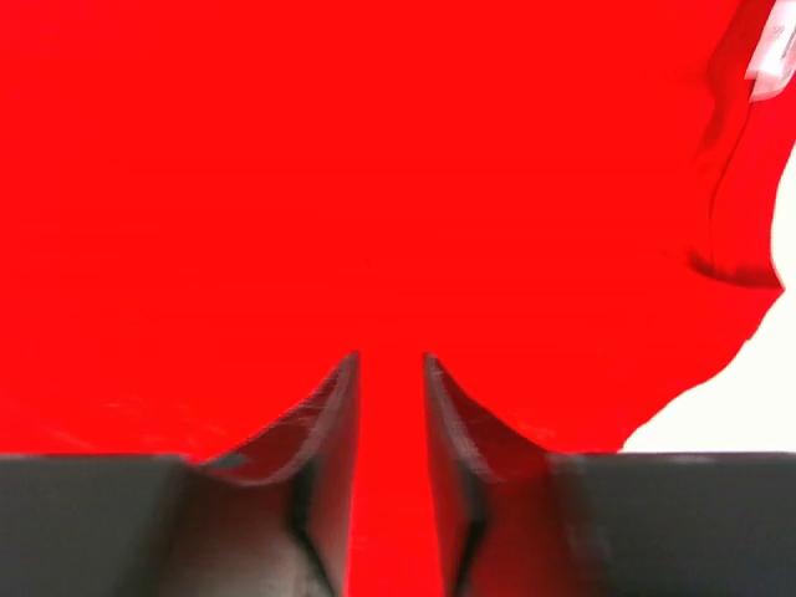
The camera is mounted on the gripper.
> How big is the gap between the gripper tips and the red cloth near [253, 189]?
around 3.5 in
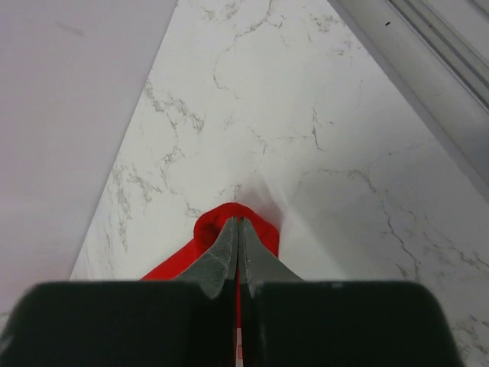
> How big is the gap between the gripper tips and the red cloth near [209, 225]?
around 1.8 in
